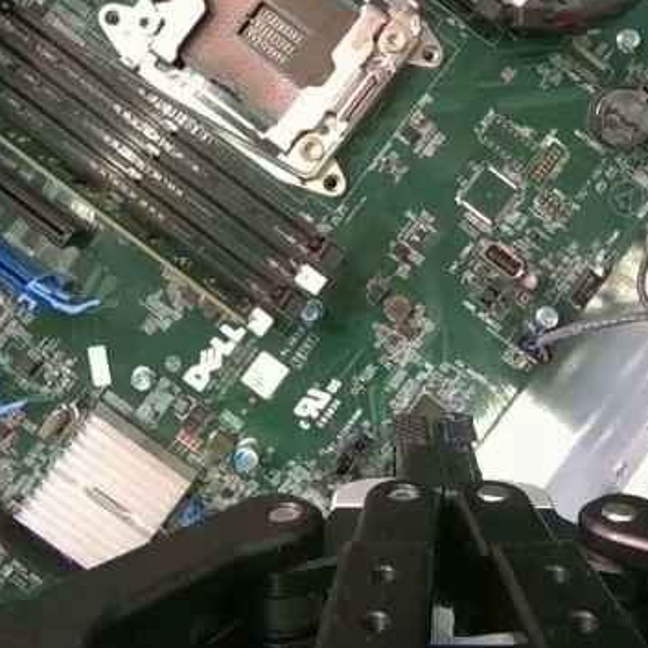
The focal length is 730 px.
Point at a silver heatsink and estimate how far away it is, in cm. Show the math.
Position in the image: (115, 485)
Edge pixels: (65, 553), (146, 441)
Size in pixels = sqrt((146 - 65)^2 + (553 - 441)^2) = 138 px
Actual size ≈ 4.7 cm
Distance = focal length * actual size / size in pixels = 730 * 4.7 / 138 = 24.9 cm
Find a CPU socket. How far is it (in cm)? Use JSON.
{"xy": [262, 28], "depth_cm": 24.8}
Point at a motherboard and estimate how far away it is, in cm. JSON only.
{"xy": [197, 185], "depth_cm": 24.4}
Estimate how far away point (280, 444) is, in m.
0.250
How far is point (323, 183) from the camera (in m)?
0.249
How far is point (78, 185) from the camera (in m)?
0.231
